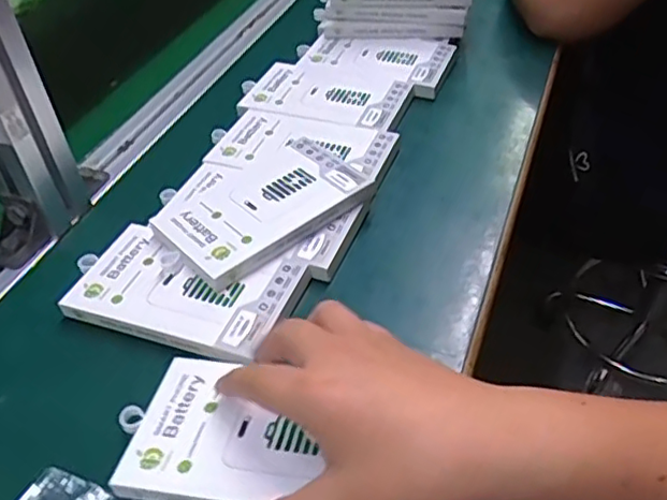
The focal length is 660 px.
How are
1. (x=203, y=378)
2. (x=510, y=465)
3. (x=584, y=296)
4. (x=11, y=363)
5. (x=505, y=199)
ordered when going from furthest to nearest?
1. (x=584, y=296)
2. (x=505, y=199)
3. (x=11, y=363)
4. (x=203, y=378)
5. (x=510, y=465)

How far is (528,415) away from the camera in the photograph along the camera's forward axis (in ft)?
0.860

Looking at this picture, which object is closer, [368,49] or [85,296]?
[85,296]

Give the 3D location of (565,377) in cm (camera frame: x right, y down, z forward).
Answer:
(40.1, 22.0, 111.3)

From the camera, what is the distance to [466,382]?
0.280 m

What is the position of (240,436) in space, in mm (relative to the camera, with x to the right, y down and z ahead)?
(-46, 93, 331)

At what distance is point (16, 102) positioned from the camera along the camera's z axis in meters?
0.413

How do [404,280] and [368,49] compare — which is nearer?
[404,280]

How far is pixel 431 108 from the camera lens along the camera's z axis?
1.879 ft

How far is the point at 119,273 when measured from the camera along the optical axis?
424mm

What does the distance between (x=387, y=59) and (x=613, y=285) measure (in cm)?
78.1

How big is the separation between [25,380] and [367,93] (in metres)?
0.336

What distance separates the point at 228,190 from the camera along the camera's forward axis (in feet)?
1.495

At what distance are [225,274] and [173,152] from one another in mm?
165

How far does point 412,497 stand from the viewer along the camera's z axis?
0.254 metres

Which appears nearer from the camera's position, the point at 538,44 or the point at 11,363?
the point at 11,363

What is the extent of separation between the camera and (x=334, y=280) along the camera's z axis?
0.425 meters

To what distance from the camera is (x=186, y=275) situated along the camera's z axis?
41.7 centimetres

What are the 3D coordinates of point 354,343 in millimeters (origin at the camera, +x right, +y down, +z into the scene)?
(10, 42, 297)

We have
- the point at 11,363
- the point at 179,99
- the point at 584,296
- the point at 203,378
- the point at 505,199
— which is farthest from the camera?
the point at 584,296

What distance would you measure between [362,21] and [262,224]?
0.292m

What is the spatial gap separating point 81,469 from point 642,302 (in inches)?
43.08

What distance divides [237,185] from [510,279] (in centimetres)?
86.3
